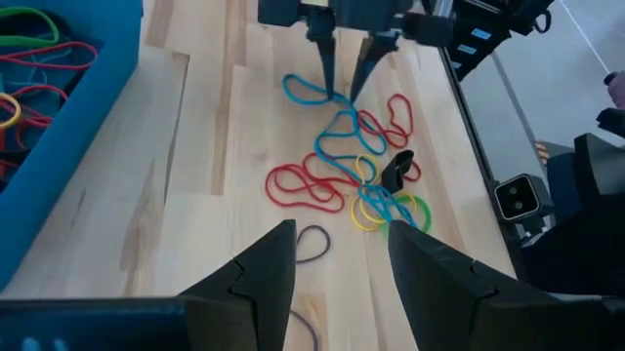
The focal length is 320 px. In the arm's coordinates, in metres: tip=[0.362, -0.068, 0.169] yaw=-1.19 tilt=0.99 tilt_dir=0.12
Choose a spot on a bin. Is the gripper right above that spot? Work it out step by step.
Bin: at (67, 127)
Spot straight below the gripper: (251, 316)
Offset right in the picture ≈ -0.139 m
Offset up in the picture ≈ 0.092 m
Picture right, in the arm's axes = (cos(yaw), sin(yaw)) = (cos(-1.19), sin(-1.19)) = (0.372, -0.928)
Picture up, in the arm's axes = (-sin(yaw), cos(yaw)) = (0.928, 0.372)
Move = offset right × picture right + offset up × picture up = -0.139 × (0.372, -0.928) + 0.092 × (0.928, 0.372) = (0.034, 0.163) m
Target = tip + move = (0.362, -0.068) + (0.034, 0.163) = (0.396, 0.095) m
Distance to move = √(0.034² + 0.163²) = 0.167 m
Lined up (within 0.02 m)? 0.167 ≥ 0.02, so no
